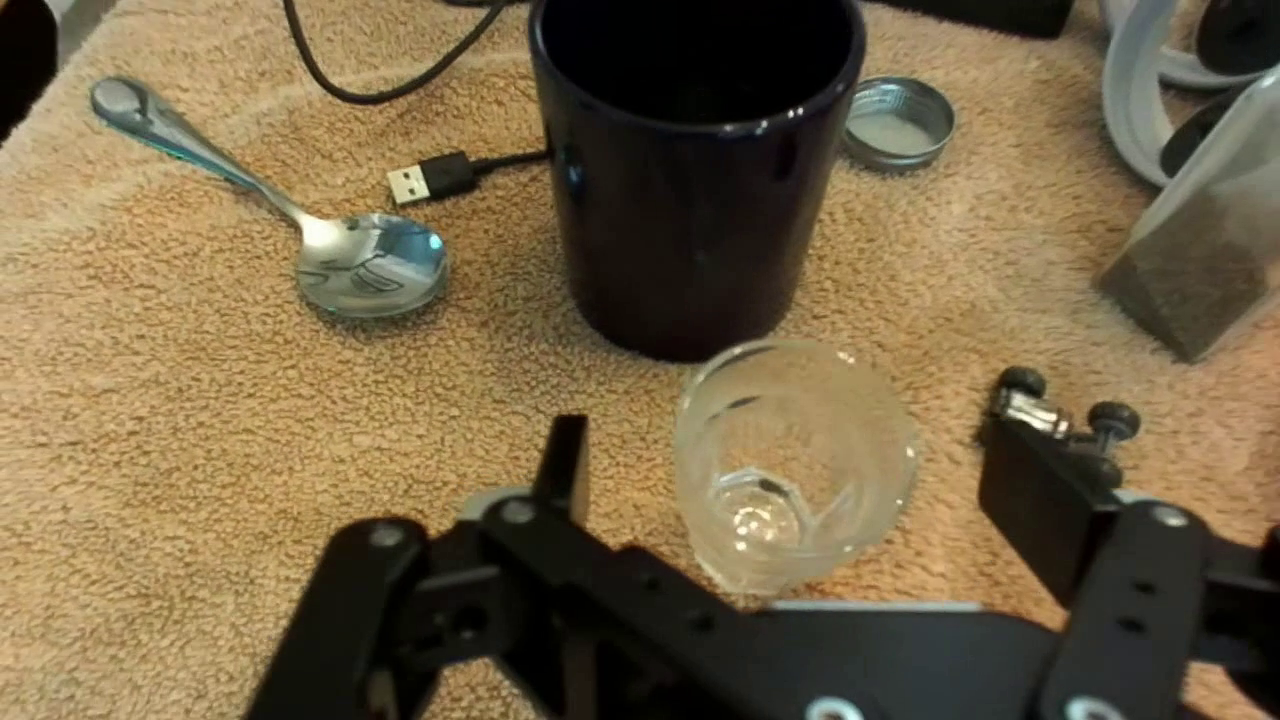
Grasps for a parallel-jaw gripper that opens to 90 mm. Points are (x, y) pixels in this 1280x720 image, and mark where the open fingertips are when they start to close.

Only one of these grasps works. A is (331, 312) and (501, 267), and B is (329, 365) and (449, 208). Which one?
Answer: B

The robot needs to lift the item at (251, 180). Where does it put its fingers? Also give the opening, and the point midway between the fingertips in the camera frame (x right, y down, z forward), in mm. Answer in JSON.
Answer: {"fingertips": [[315, 332], [417, 215]], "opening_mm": 55, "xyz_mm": [-93, -31, 248]}

